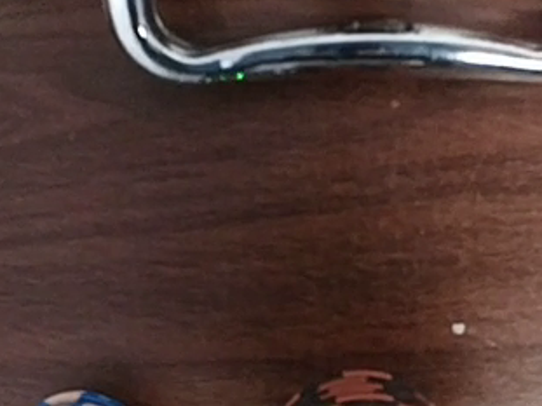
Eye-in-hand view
Operator: Tell me how far into the scene pixel (471, 286) sits, measured from the camera. In centimeters, please. Reply in plain English.
Robot: I'd estimate 11.8 centimeters.
Operator: How far is pixel (471, 286) located from pixel (453, 187)? In centimeters, please. Reply in plain English.
Robot: My estimate is 2.1 centimeters.
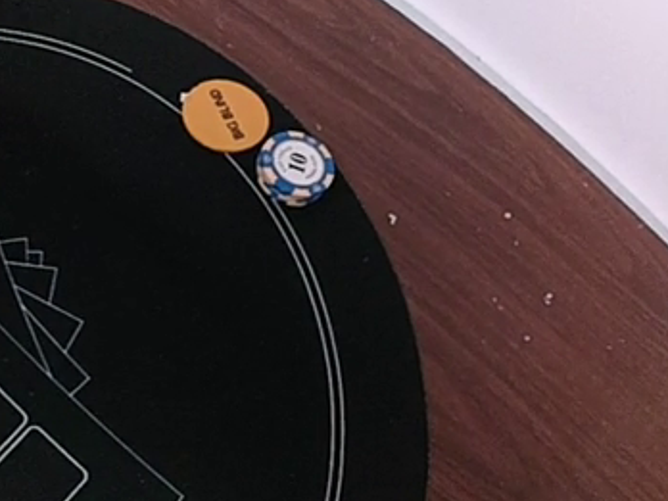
Operator: Tell me how far into the scene pixel (348, 436) sits, measured from the camera. In centimeters, please. Reply in plain English.
Robot: I'd estimate 30.2 centimeters.
Operator: How far is pixel (66, 171) located from pixel (348, 436)? In centimeters, please. Reply in plain English.
Robot: My estimate is 19.0 centimeters.
